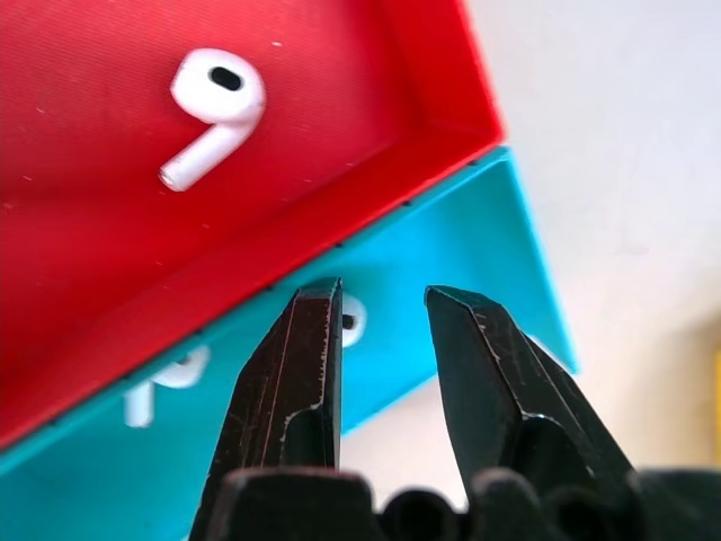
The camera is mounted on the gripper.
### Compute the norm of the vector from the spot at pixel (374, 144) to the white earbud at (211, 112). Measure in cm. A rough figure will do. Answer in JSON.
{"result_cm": 4}

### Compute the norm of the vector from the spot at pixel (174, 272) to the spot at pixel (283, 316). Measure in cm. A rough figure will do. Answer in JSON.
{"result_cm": 5}

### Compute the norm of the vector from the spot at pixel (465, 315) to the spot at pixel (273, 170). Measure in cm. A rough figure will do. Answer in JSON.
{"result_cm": 6}

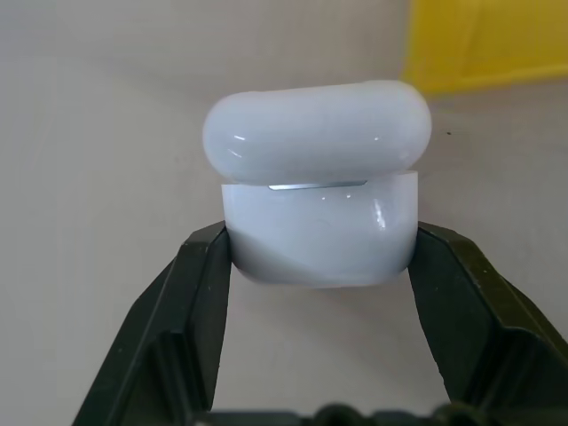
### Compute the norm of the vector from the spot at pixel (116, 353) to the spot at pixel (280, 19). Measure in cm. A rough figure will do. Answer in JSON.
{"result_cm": 11}

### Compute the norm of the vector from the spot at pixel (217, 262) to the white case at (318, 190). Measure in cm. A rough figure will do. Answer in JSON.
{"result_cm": 3}

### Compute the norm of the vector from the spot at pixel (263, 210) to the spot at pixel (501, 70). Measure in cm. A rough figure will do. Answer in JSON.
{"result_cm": 7}

